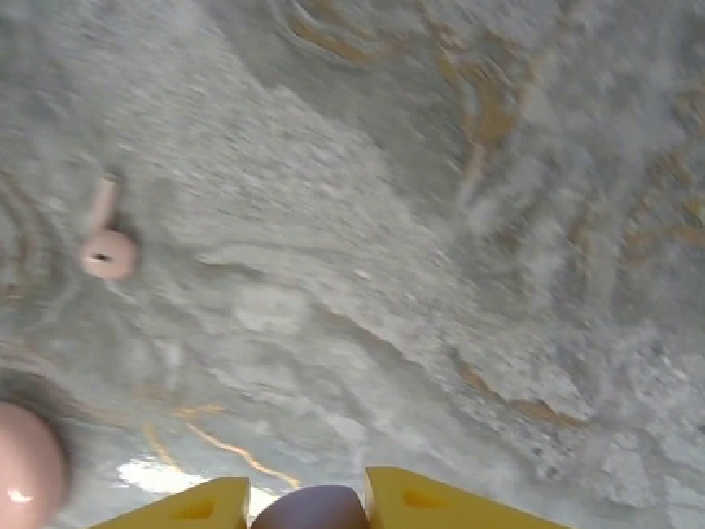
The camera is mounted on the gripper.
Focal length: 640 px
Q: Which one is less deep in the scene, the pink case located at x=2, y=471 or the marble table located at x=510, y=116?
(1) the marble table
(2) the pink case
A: (1) the marble table
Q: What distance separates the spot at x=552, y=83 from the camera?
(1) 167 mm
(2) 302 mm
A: (1) 167 mm
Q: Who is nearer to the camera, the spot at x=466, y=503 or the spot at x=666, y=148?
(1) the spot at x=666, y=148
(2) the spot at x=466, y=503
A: (2) the spot at x=466, y=503
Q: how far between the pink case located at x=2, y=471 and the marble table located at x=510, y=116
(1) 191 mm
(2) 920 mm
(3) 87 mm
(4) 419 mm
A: (1) 191 mm
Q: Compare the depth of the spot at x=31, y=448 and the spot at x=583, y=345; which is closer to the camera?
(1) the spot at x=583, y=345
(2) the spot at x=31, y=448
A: (1) the spot at x=583, y=345
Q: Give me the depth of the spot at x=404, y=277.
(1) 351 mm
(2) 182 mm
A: (2) 182 mm
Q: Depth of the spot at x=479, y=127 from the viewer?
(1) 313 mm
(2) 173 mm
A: (2) 173 mm
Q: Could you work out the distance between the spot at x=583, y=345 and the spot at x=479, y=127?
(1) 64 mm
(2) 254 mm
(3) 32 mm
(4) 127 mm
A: (1) 64 mm
